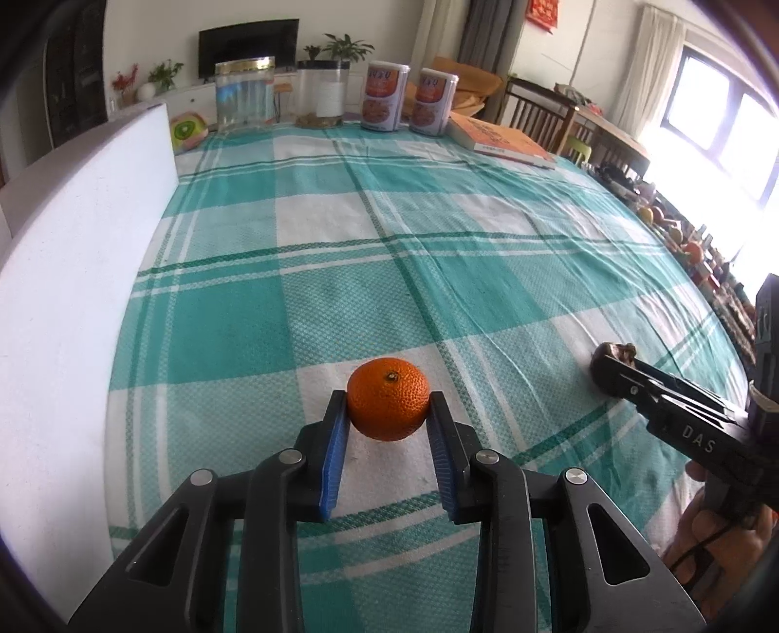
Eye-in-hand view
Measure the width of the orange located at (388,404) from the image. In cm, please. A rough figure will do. Something like 3 centimetres.
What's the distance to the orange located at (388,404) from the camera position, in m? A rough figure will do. Approximately 0.10 metres.
